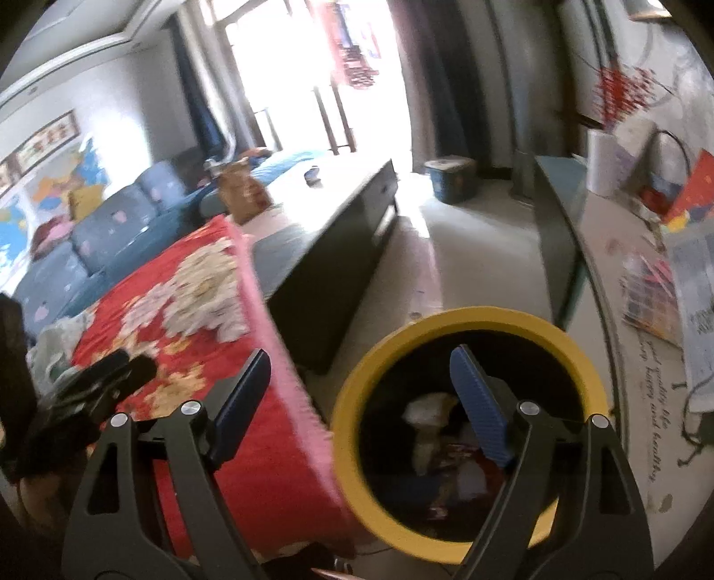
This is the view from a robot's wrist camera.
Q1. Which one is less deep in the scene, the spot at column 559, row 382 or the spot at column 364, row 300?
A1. spot at column 559, row 382

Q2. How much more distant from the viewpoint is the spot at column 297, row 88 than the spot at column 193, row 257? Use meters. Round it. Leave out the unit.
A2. 1.5

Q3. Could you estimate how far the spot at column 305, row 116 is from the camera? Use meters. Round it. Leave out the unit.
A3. 2.3

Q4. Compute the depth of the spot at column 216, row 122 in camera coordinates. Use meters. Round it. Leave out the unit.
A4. 2.1

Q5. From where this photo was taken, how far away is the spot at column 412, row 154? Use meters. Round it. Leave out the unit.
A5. 1.8

